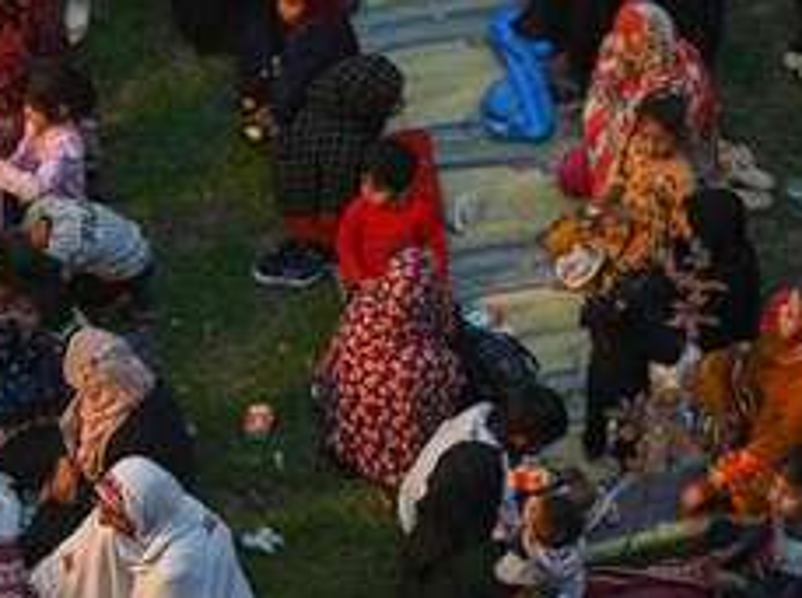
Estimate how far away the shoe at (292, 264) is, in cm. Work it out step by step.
Edge pixels: (254, 264), (331, 270)
Actual size across the line of sight ≈ 33.0 cm
Size in pixels = √((331 − 254)² + (270 − 264)²) = 77 px
Focal length ≈ 3490 px
Distance = focal length × actual size ÷ size in pixels = 3490 × 33.0 ÷ 77 = 1495.7 cm
